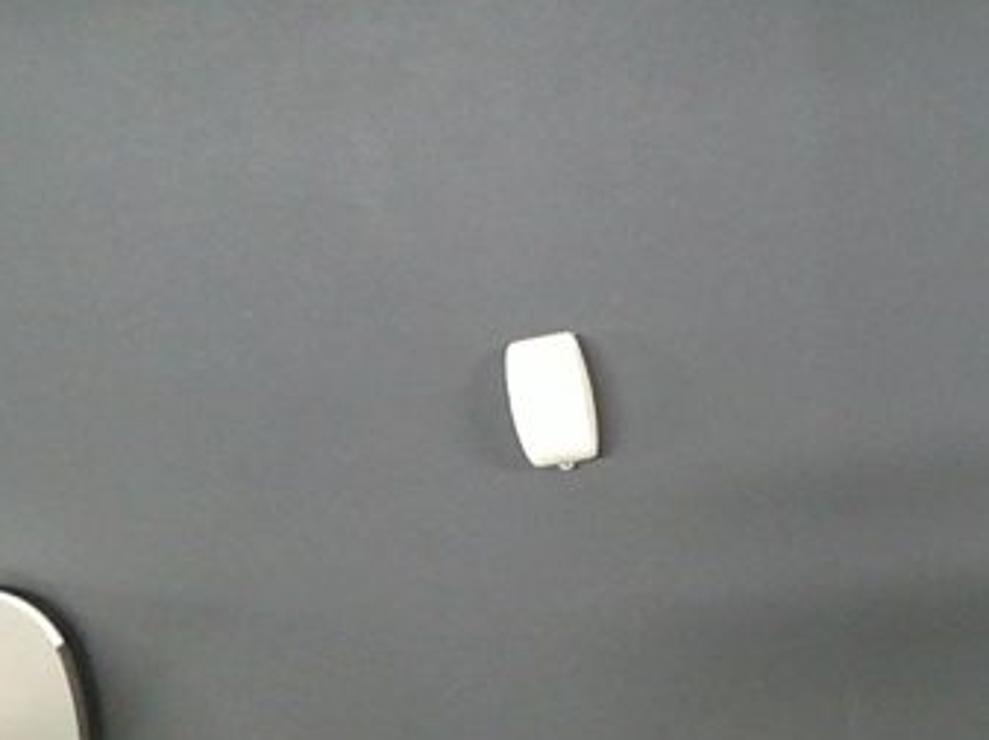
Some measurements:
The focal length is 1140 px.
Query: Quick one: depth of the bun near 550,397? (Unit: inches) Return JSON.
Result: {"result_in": 21.4}
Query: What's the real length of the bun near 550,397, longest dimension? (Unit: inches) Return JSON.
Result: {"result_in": 2.6}
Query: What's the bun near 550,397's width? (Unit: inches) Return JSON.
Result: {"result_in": 1.7}
